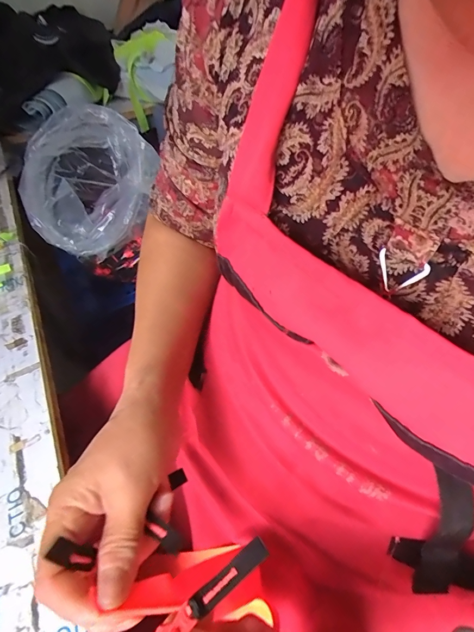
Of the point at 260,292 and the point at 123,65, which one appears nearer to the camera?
the point at 260,292

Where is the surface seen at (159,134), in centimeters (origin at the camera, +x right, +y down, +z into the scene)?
(-24.5, -57.5, 114.2)

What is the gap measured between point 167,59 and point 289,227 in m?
1.124

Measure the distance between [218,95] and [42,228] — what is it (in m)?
0.533

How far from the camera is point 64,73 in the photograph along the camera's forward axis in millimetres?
1062

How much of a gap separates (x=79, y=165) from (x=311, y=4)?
0.672 meters

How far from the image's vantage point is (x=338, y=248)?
19.6cm

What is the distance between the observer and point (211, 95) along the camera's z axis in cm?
22.7

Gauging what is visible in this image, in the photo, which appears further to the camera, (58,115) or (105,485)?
(58,115)

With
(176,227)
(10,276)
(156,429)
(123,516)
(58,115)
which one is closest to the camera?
(123,516)

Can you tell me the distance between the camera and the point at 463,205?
0.159 metres

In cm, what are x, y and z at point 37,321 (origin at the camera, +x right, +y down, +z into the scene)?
(-26.4, 0.7, 47.9)

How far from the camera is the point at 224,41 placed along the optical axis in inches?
7.95

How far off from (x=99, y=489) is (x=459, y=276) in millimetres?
229

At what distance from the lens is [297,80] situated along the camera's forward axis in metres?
0.176

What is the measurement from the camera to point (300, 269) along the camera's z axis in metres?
0.185

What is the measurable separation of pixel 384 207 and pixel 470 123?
0.152ft

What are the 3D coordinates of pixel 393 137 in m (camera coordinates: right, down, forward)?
(0.073, -0.084, 0.169)

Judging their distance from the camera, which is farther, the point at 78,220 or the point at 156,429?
the point at 78,220

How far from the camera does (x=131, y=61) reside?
106.6 cm

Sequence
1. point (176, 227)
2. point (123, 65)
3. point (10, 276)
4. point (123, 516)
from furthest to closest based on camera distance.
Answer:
point (123, 65) → point (10, 276) → point (176, 227) → point (123, 516)

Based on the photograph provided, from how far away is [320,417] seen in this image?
0.811 ft

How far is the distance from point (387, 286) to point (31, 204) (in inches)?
26.45
